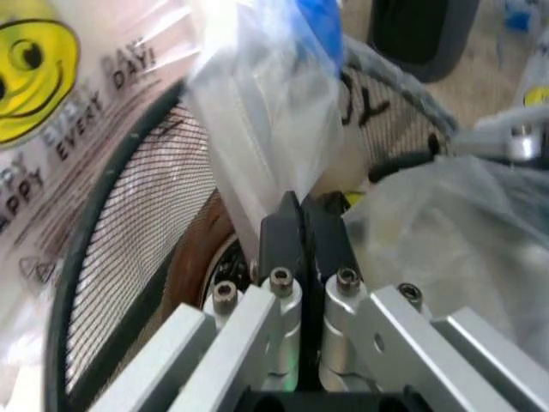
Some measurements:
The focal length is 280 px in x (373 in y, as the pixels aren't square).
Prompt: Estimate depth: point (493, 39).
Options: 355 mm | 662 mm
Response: 662 mm

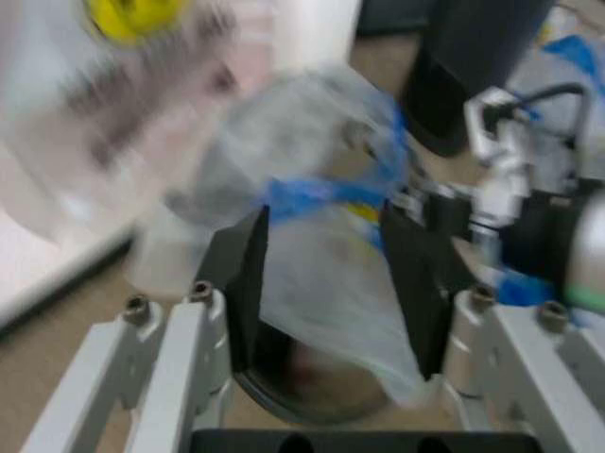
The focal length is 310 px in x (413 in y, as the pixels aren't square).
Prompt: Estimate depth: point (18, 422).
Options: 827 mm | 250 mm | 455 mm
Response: 455 mm

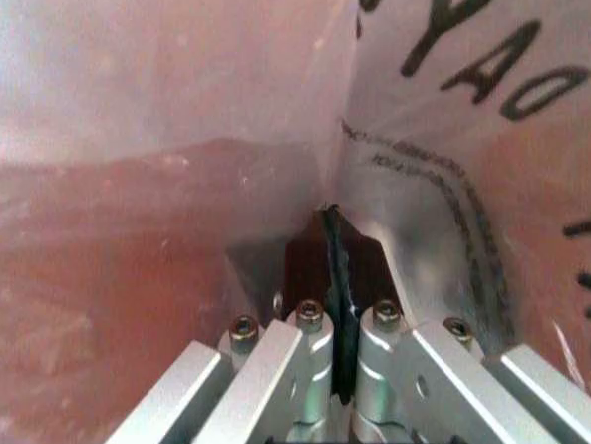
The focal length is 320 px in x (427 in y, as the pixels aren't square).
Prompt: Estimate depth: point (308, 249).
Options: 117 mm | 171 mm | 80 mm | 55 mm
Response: 117 mm

